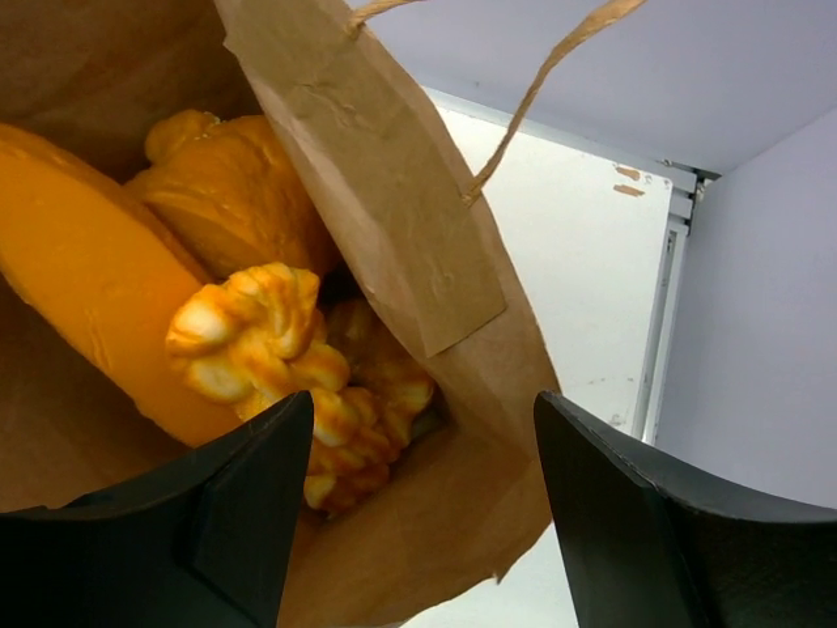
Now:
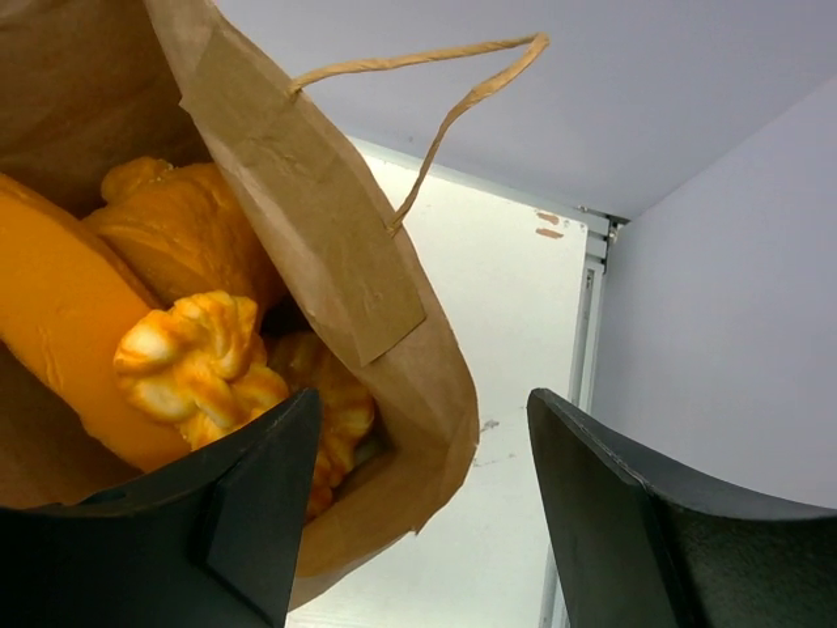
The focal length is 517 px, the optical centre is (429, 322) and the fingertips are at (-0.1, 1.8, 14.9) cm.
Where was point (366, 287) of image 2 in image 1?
[435, 265]
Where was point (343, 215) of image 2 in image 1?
[410, 178]
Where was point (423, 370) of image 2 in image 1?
[500, 369]
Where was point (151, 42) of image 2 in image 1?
out of view
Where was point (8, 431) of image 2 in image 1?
[63, 410]
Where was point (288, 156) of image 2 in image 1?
[347, 106]
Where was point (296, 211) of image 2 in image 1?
[355, 172]
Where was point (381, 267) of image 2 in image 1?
[453, 243]
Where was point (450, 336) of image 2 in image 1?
[535, 333]
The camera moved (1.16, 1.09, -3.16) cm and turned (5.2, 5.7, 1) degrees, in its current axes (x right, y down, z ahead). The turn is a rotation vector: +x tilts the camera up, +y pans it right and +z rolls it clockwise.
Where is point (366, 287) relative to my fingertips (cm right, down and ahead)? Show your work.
Same point in image 1: (435, 265)
Lens distortion: small
Without the rotation = (435, 265) rotated by (-5.2, -5.7, -1) degrees = (383, 312)
Shift in y = 312 − 287 = 25 px
Pixels from centre = 312 − 322 = -10 px
Depth = (focal length × move down − pixels from centre × move ahead) / shift = (517 × 1.09 − (-10) × (-3.16)) / 25 = (563.53 − 31.6) / 25 = 531.93 / 25 = 21.3 cm
Right of the camera = (x − centre x) × depth / focal length = (366 − 429) × 21.3 / 517 = -2.6 cm
Down from the camera = (y − centre y) × depth / focal length = (287 − 322) × 21.3 / 517 = -1.4 cm
From the fingertips = (right, down, depth) − fingertips = (-2.6, -1.4, 21.3) − (-0.1, 1.8, 14.9) = (-2.5, -3.2, 6.4) cm
Between the fingers? no
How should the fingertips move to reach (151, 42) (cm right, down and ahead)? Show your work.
Same point in image 1: out of view, so can't triangulate
Depth by eye ≈ 24.6 cm
Right of the camera ≈ -13.5 cm
Down from the camera ≈ -13.5 cm
From the fingertips = (right, down, depth) − fingertips = (-13.5, -13.5, 24.6) − (-0.1, 1.8, 14.9) = (-13.4, -15.3, 9.7) cm
Between the fingers? no
